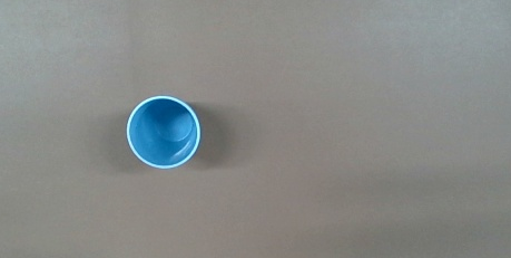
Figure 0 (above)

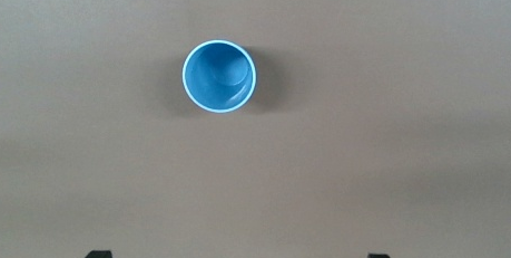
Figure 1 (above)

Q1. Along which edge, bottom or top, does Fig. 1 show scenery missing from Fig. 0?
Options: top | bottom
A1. bottom

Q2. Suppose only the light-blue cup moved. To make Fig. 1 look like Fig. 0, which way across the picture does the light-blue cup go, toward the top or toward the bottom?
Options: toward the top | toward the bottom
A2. toward the bottom

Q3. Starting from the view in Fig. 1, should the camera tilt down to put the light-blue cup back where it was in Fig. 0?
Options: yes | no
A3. no

